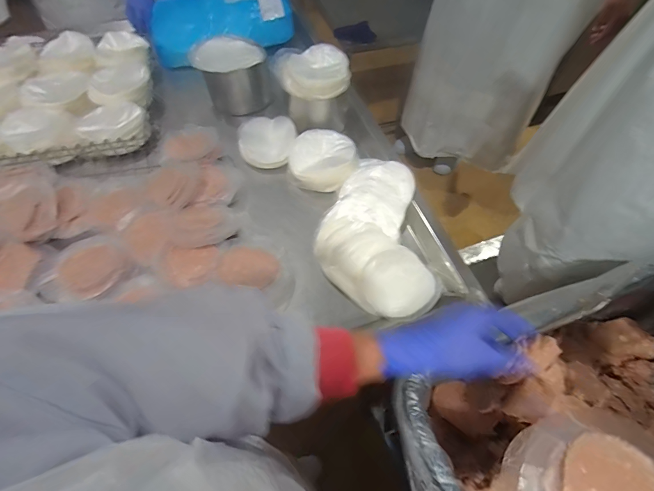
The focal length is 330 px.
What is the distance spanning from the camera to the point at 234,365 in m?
0.264

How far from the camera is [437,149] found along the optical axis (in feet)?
4.919

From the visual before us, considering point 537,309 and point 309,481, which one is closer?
point 537,309

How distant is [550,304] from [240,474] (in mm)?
480

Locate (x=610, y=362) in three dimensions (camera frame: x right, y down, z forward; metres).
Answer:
(0.504, 0.208, 0.585)

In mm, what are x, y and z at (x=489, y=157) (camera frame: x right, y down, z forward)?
(705, -380, 1426)

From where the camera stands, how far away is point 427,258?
1.986 ft

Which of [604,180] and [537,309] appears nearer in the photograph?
[537,309]

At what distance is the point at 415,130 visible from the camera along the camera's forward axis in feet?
5.068

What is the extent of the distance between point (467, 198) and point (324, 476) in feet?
4.459

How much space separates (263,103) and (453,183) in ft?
3.885

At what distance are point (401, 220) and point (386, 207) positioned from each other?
38 millimetres

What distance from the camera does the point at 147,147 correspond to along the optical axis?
0.708 m

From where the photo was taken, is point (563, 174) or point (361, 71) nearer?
point (563, 174)

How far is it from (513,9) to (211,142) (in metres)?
1.082

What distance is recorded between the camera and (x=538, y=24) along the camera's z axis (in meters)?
1.063

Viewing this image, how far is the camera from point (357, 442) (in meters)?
1.024

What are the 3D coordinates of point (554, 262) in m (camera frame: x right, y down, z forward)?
(0.494, 0.038, 0.716)

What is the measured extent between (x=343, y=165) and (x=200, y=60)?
1.345 ft

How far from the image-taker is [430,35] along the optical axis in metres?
1.326

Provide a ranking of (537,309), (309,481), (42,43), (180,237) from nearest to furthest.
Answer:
(537,309) < (180,237) < (42,43) < (309,481)

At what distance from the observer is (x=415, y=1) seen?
1816 millimetres

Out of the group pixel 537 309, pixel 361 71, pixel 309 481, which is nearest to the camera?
pixel 537 309
